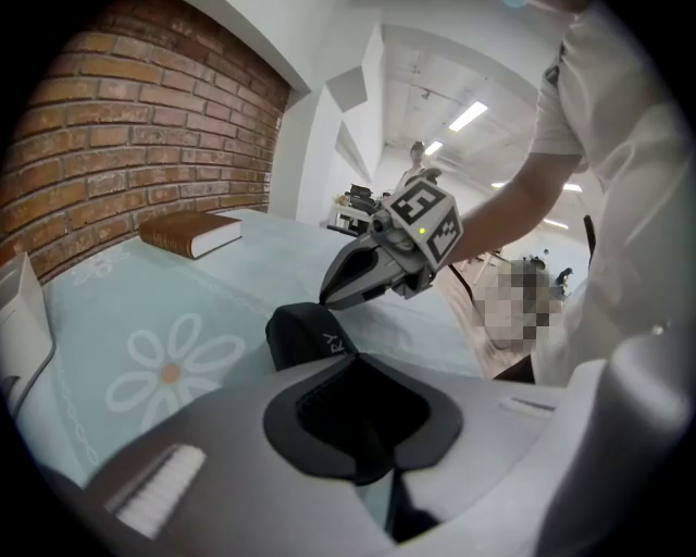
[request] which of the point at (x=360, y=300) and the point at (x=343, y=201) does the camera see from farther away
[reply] The point at (x=343, y=201).
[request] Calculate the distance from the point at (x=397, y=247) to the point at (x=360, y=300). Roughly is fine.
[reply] Around 80 mm.
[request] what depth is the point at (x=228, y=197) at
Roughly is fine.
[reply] Around 618 mm.
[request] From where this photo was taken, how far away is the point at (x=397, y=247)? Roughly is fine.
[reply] Around 194 mm.
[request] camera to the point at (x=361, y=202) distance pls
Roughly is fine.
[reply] Around 1878 mm.
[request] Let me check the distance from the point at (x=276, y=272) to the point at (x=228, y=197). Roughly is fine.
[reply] Around 654 mm.
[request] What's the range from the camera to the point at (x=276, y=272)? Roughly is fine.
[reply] Around 291 mm.
